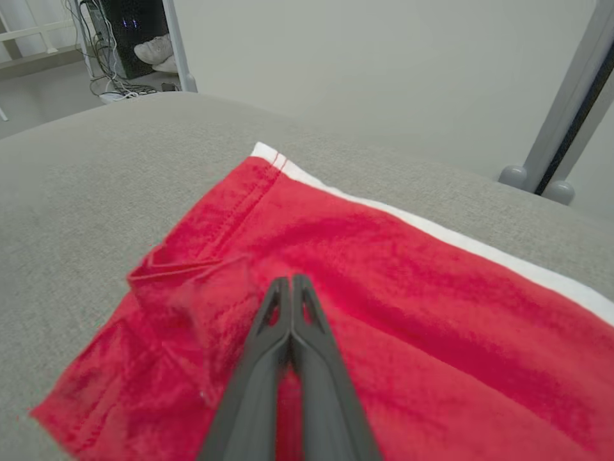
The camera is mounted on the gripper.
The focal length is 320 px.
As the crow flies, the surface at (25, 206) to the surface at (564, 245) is 0.41 m.
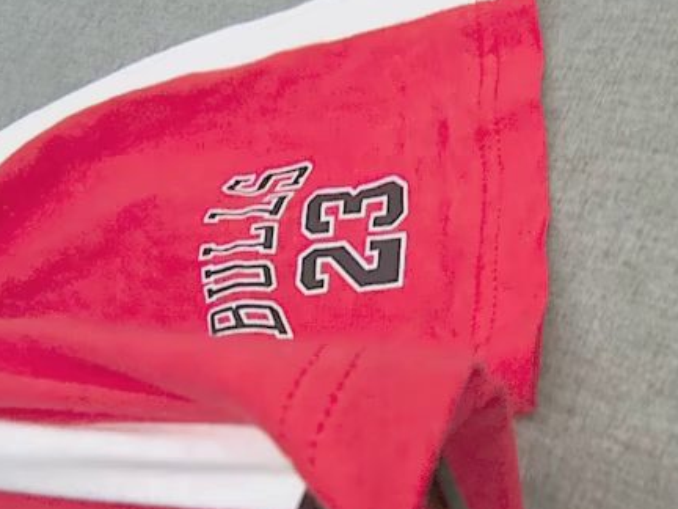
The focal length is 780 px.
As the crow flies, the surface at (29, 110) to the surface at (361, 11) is 0.16 m.
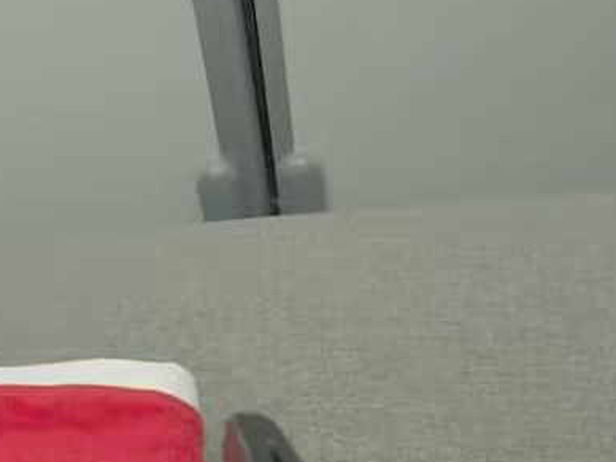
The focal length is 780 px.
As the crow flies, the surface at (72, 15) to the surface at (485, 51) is 0.33 m.
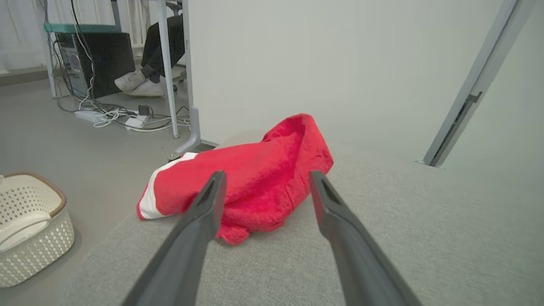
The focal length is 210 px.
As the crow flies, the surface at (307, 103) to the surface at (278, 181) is 0.63 m.
